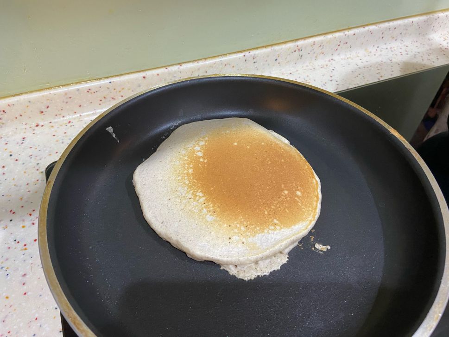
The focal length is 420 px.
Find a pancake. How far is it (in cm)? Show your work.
Position in the image: (229, 194)
Edges: (137, 168), (315, 219)
Size in the image = sqrt((315 - 137)^2 + (219 - 168)^2) = 185 px
Real size: about 12.8 cm
Depth = focal length * real size / size in the image = 420 * 12.8 / 185 = 29.1 cm
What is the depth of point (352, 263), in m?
0.27
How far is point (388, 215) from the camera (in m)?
0.29
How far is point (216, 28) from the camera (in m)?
0.39
